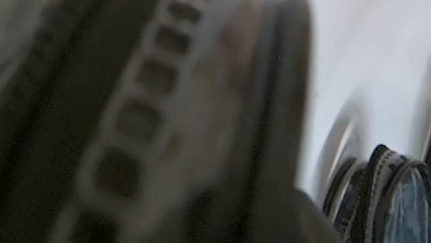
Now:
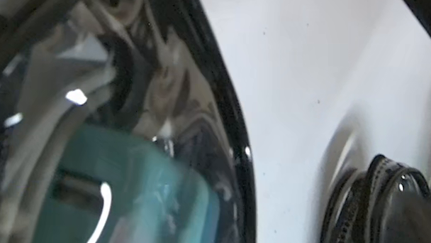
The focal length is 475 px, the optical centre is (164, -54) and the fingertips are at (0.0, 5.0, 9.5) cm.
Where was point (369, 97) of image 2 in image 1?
[369, 80]
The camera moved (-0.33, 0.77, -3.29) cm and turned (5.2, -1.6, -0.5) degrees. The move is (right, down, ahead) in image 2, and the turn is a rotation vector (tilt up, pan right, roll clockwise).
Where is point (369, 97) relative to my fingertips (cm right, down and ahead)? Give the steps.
Same point in image 1: (369, 80)
Lens distortion: small
Without the rotation = (369, 80) rotated by (-5.2, 1.6, 0.5) degrees = (390, 132)
Shift in y = 132 - 97 = 35 px
Pixels from centre = 132 - (-54) = 186 px
Depth = (focal length · move down - pixels from centre · move ahead) / shift = (475 · 0.77 - 186 · (-3.29)) / 35 = (365.75 - (-611.94)) / 35 = 977.69 / 35 = 27.9 cm
Right of the camera ≈ 12.1 cm
Down from the camera ≈ 8.3 cm
From the fingertips = (right, down, depth) - fingertips = (12.1, 8.3, 27.9) - (0.0, 5.0, 9.5) = (12.1, 3.3, 18.4) cm
Between the fingers? no
